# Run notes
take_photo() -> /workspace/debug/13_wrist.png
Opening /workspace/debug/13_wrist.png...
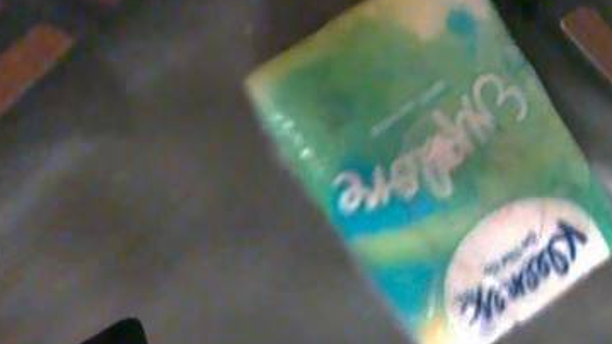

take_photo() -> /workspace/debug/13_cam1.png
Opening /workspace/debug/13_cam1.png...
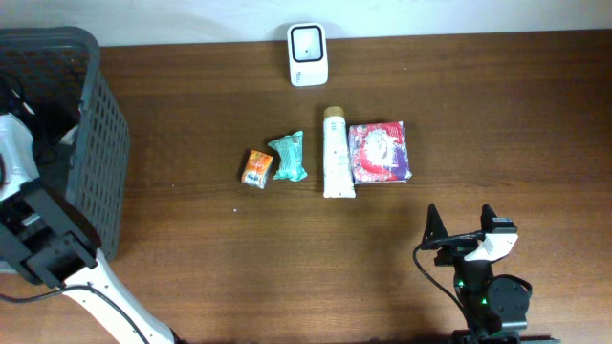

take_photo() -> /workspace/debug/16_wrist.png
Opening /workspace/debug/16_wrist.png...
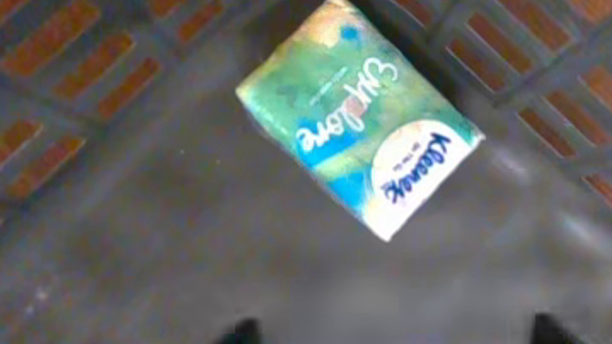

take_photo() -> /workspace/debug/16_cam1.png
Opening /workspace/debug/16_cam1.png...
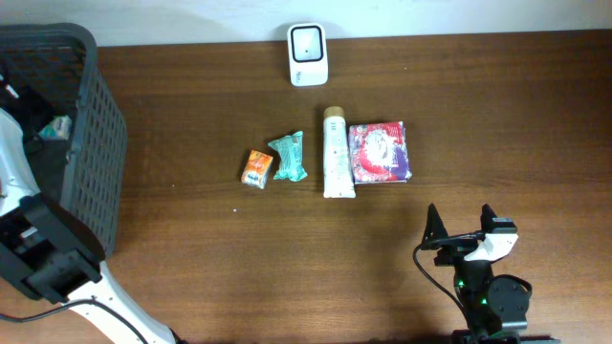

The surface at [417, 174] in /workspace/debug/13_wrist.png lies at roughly 104 mm from the camera.
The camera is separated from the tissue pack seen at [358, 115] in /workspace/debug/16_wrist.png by 186 mm.
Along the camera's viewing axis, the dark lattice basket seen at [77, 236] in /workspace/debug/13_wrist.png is 138 mm out.
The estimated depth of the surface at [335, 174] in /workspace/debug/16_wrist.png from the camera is 187 mm.
